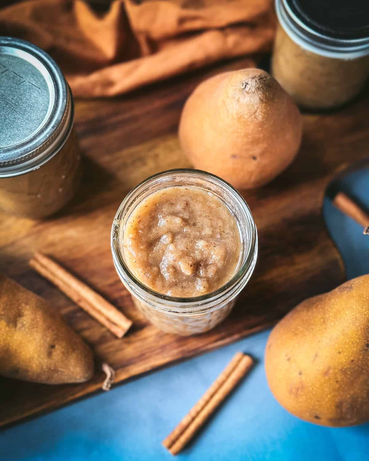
**What's the depth of the whole brown pear at (240, 128) in this frame? Give it in cm. A rough figure will do.**
Maybe 42 centimetres.

**Work out how far the jar rim at (193, 301) is from the camera's viewpoint. Give it in cm. A rough figure will do.**
Close to 38 centimetres.

**Looking at this photo, is the cinnamon stick on wood at (82, 294) farther from the camera than the glass mason jar at (197, 306)? Reply YES or NO.**
YES

**So how far away from us is the open jar of pear butter at (185, 248) in this picture? Give it in cm. A rough figure will do.**
Looks like 40 centimetres.

**What's the distance from my viewpoint to the spot at pixel (336, 395)? Give it in cm. A rough figure will do.**
The camera is 41 centimetres from the spot at pixel (336, 395).

**What's the depth to the spot at pixel (344, 166)? Give it in cm. A rough figure will do.**
Looks like 49 centimetres.

**The spot at pixel (308, 345) — depth? Give it in cm. A rough figure will do.**
Around 42 centimetres.

**What's the depth to the spot at pixel (298, 266)? Give it in cm. A rough figure will do.**
Approximately 47 centimetres.

